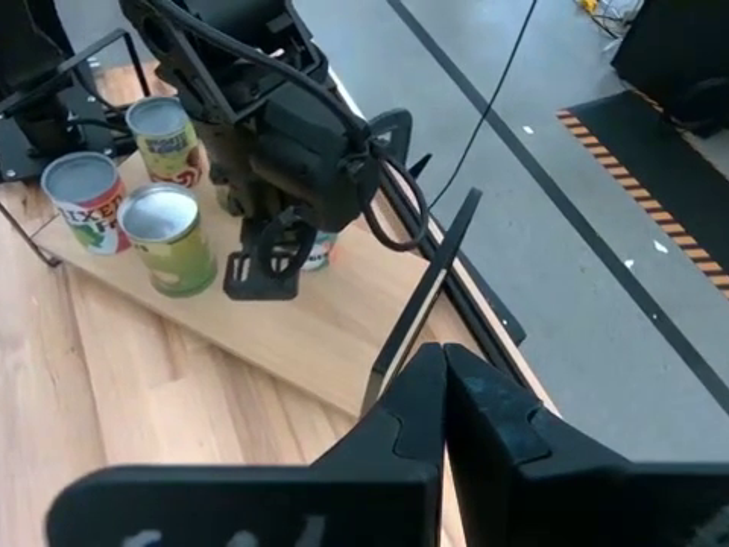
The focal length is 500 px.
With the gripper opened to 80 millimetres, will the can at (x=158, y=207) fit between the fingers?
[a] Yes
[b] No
[a] Yes
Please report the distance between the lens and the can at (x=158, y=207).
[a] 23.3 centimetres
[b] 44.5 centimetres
[b] 44.5 centimetres
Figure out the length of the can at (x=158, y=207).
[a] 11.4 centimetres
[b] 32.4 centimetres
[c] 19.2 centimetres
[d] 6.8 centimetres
[a] 11.4 centimetres
